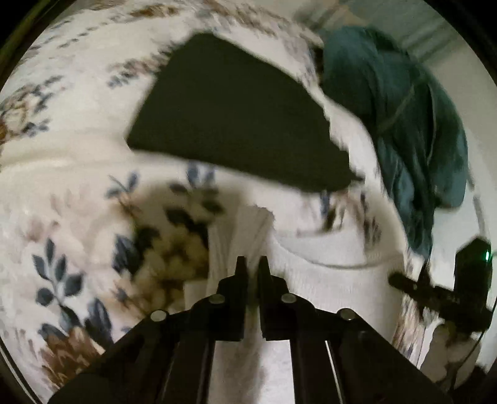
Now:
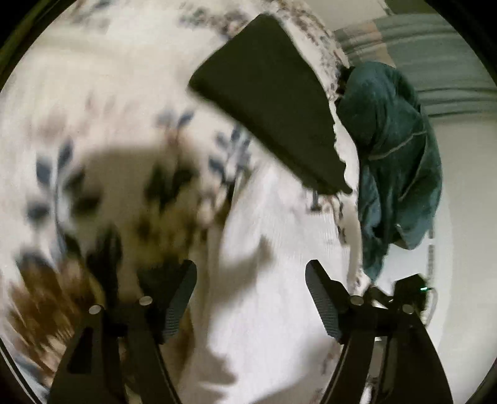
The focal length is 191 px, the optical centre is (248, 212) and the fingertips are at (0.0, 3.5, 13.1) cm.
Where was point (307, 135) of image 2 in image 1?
[289, 137]
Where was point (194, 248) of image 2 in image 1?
[173, 305]
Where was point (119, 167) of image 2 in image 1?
[88, 248]
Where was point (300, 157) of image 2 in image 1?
[285, 165]
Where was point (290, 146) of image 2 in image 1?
[267, 159]
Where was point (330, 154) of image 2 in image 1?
[323, 148]
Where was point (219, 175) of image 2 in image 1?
[184, 222]
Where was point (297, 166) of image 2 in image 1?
[284, 177]
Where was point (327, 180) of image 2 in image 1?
[329, 178]
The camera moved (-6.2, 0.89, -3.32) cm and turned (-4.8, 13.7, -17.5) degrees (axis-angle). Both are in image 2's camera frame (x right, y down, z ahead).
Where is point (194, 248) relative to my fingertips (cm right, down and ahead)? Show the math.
Match in image 1: (173, 305)
Lens distortion: too large to triangulate
Depth by eye ≈ 15.2 cm
Right of the camera ≈ -4.5 cm
Down from the camera ≈ 3.0 cm
From the fingertips = (right, down, depth) - fingertips = (-4.5, 3.0, 15.2) - (0.0, 3.5, 13.1) = (-4.5, -0.5, 2.1) cm
Between the fingers? no
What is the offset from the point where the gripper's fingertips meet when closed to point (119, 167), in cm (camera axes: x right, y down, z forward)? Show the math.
Match in image 1: (88, 248)
Lens distortion: too large to triangulate
Depth by eye ≈ 11.2 cm
Right of the camera ≈ -9.3 cm
Down from the camera ≈ -3.2 cm
From the fingertips = (right, down, depth) - fingertips = (-9.3, -3.2, 11.2) - (0.0, 3.5, 13.1) = (-9.3, -6.7, -1.9) cm
Between the fingers? no
